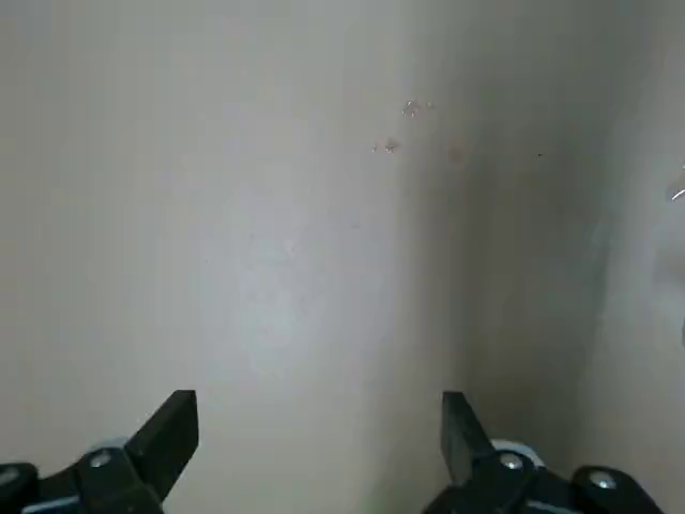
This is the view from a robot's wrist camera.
(1) From the camera, how far is point <70, 106> (mm)? Digits only.
Solution: 550
(2) From where the camera stands, is point <556, 169> or point <602, 486> closer?
Solution: point <602, 486>
(3) In this picture, how far from the camera is point <443, 182> (mm)? Digits only.
Solution: 550
(4) Work out how far point <556, 169> is from point <70, 106>. In mm, please. Digits only.
Solution: 650
